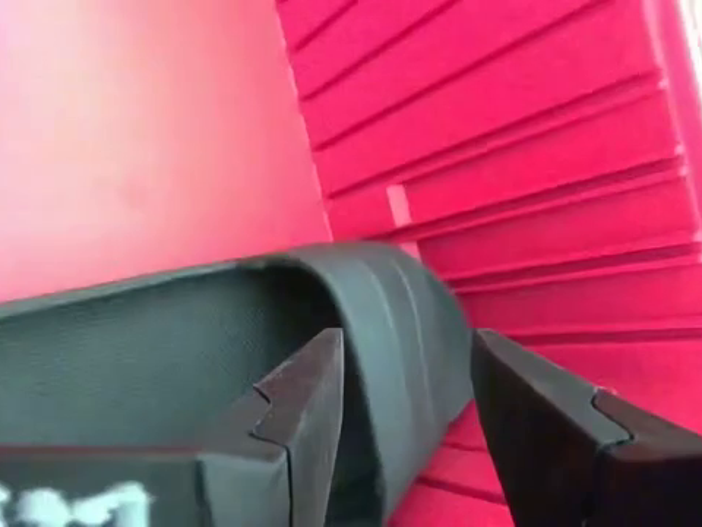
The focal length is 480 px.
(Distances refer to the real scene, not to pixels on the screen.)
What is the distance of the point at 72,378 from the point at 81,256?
46 millimetres

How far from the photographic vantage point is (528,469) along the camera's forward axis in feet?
0.250

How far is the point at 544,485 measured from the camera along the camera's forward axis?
0.234 feet

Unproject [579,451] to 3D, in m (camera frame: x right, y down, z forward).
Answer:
(0.030, 0.025, 0.062)

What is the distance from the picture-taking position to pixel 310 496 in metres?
0.071

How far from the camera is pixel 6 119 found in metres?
0.161

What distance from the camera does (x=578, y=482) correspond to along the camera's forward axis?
0.062m

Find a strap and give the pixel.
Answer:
(388, 315)

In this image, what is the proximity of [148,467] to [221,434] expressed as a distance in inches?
1.04

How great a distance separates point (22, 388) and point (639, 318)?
19.5cm

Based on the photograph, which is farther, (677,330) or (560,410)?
(677,330)

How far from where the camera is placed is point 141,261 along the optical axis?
0.181 m

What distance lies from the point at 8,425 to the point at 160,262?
0.072m

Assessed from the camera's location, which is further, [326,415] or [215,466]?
[326,415]

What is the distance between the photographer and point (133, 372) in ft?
0.511

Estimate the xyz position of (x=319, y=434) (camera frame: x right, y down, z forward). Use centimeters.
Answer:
(-0.5, 2.7, 7.5)

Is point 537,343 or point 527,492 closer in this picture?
point 527,492

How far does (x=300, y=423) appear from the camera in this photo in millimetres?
64
